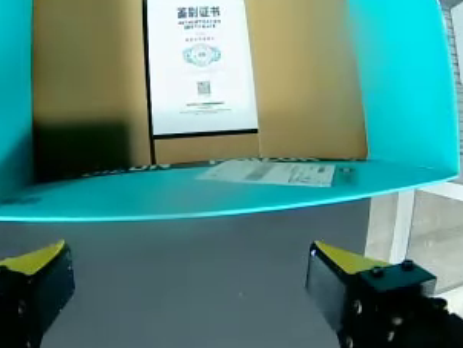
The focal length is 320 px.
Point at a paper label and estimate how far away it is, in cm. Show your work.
Location: (201, 85)
Edges: (149, 65), (250, 59)
Size in pixels = sqrt((250 - 149)^2 + (65 - 59)^2) = 101 px
Actual size: about 11.1 cm
Distance = focal length * actual size / size in pixels = 320 * 11.1 / 101 = 35.2 cm
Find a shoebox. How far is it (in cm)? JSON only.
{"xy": [187, 55], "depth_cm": 34.3}
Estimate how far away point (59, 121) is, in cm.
33.9
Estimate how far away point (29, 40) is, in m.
0.33
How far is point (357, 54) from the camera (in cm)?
33.6
